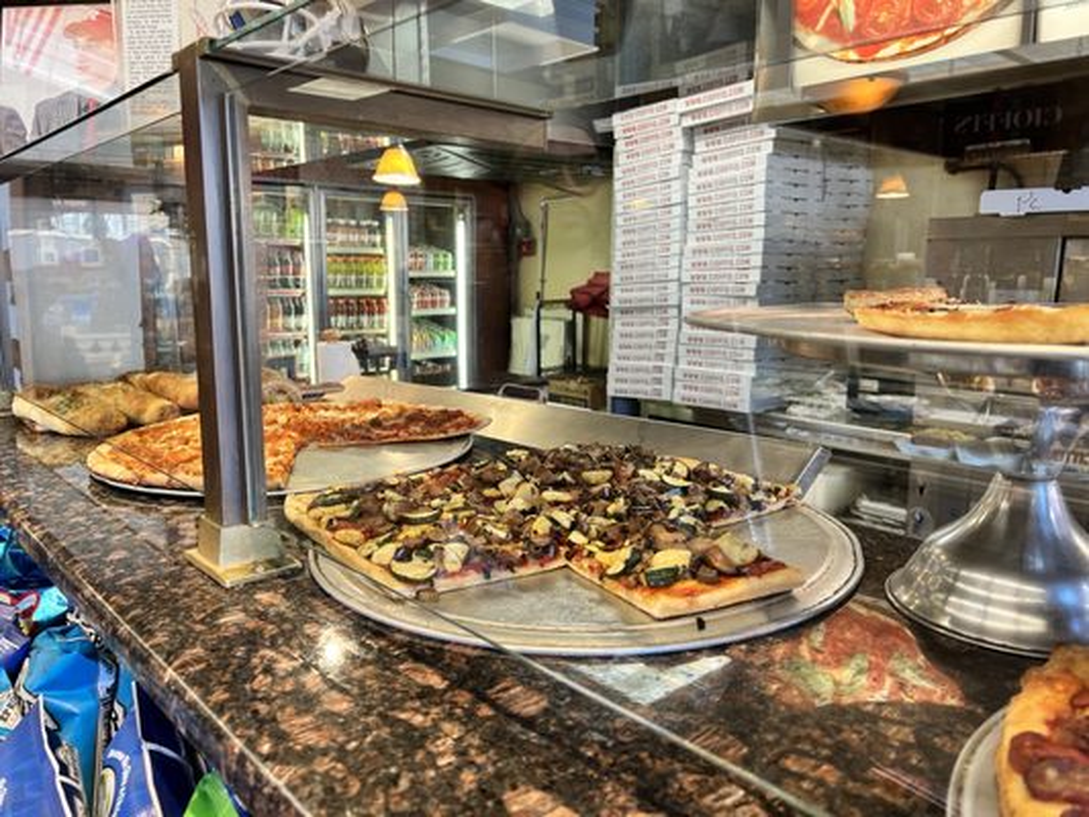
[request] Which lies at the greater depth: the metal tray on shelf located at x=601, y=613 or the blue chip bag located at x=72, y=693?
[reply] That's the blue chip bag.
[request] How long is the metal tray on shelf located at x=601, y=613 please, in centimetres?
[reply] Roughly 41.3 cm at its longest.
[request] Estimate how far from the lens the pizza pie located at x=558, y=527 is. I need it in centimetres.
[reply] Around 93.3 cm.
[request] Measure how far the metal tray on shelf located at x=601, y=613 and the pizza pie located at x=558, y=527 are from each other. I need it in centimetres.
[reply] Around 14.3 cm, point to point.
